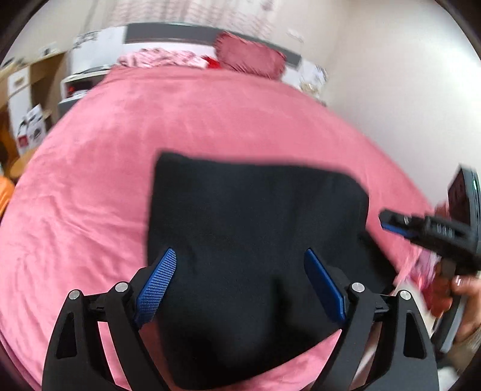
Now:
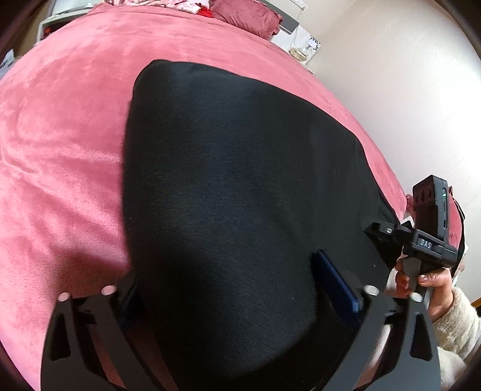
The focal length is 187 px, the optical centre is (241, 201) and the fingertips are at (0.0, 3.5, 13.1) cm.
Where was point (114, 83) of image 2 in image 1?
[137, 168]
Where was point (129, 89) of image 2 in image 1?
[148, 173]
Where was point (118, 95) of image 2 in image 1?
[142, 179]
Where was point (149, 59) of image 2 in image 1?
[161, 142]
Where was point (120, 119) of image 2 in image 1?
[144, 199]
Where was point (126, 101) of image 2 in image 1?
[147, 185]
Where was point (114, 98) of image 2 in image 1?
[139, 182]
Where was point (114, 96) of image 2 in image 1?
[139, 180]
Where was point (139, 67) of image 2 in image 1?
[154, 151]
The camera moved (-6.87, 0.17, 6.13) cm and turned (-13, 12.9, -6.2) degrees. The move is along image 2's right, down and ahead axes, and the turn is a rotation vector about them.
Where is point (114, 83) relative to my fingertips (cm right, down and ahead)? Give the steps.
Match in image 1: (137, 168)
Lens distortion: too large to triangulate
Estimated depth ≈ 12.8 cm
Right of the camera ≈ -12.9 cm
Down from the camera ≈ -12.1 cm
From the fingertips = (right, down, depth) − fingertips = (-12.9, -12.1, 12.8) − (0.0, 3.5, 13.1) = (-12.9, -15.6, -0.3) cm
Between the fingers? no
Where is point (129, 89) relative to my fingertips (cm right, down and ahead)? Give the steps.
Match in image 1: (148, 173)
Lens distortion: too large to triangulate
Estimated depth ≈ 13.3 cm
Right of the camera ≈ -11.0 cm
Down from the camera ≈ -11.0 cm
From the fingertips = (right, down, depth) − fingertips = (-11.0, -11.0, 13.3) − (0.0, 3.5, 13.1) = (-11.0, -14.5, 0.2) cm
Between the fingers? no
